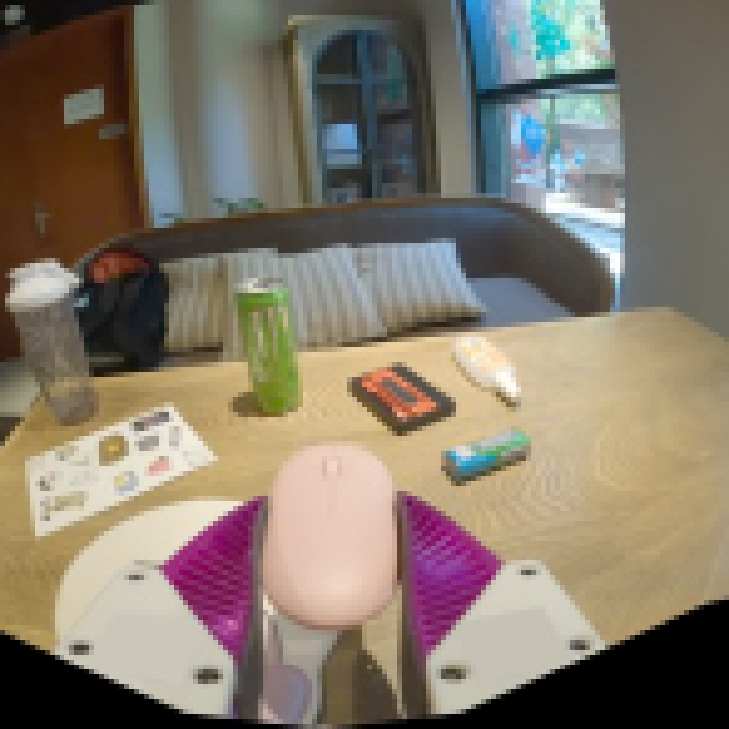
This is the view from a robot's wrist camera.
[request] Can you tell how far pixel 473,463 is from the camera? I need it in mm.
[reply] 377 mm
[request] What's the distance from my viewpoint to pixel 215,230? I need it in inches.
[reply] 56.7 in
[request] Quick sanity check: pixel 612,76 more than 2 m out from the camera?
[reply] no
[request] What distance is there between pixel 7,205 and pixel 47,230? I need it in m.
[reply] 0.413 m
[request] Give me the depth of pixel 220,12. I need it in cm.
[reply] 203.4 cm
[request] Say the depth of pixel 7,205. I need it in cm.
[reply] 212.0 cm
